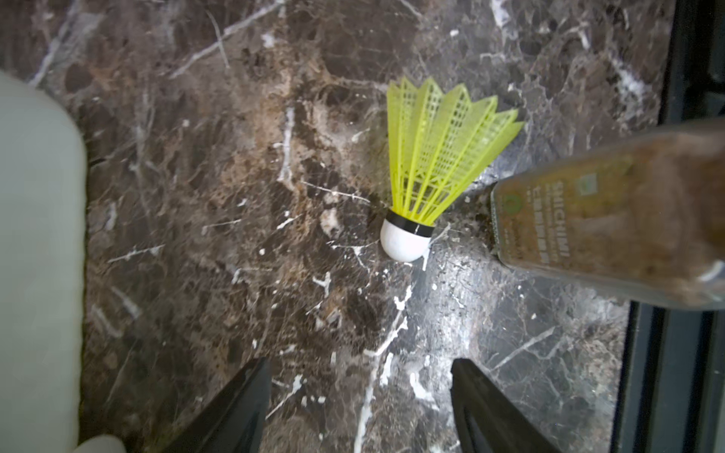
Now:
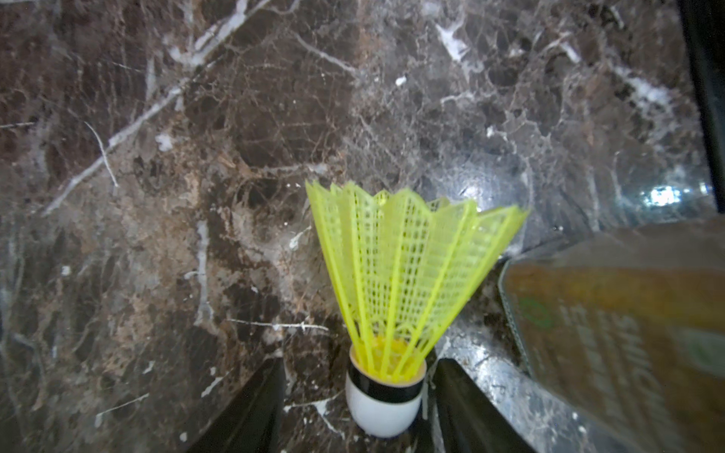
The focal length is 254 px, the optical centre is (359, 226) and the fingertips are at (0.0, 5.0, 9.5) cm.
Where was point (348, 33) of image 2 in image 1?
out of view
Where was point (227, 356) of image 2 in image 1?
[298, 206]
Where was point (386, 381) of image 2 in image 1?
[413, 218]
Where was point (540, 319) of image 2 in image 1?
[513, 207]
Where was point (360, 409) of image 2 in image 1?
[391, 238]
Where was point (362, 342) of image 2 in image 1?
[404, 191]
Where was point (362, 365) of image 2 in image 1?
[399, 208]
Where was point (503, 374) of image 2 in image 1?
[479, 253]
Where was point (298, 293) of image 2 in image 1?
[353, 173]
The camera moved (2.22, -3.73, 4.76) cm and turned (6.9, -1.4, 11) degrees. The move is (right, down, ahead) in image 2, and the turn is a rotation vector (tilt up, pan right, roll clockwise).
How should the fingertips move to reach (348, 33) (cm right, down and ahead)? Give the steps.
In image 1: out of view, so can't triangulate
Depth ≈ 12.3 cm
Right of the camera ≈ -0.5 cm
Down from the camera ≈ -8.8 cm
From the fingertips = (right, down, depth) - fingertips = (-0.5, -8.8, 12.3) - (0.0, 5.0, 9.5) = (-0.5, -13.8, 2.8) cm
If I closed now, would that point be between the fingertips? no
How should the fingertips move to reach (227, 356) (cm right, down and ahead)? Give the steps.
In image 1: (298, 206)
Lens distortion: small, but non-square pixels can throw off triangulation
Depth ≈ 10.6 cm
Right of the camera ≈ -5.5 cm
Down from the camera ≈ 5.1 cm
From the fingertips = (right, down, depth) - fingertips = (-5.5, 5.1, 10.6) - (0.0, 5.0, 9.5) = (-5.5, 0.1, 1.1) cm
If I closed now, would that point be between the fingertips? no
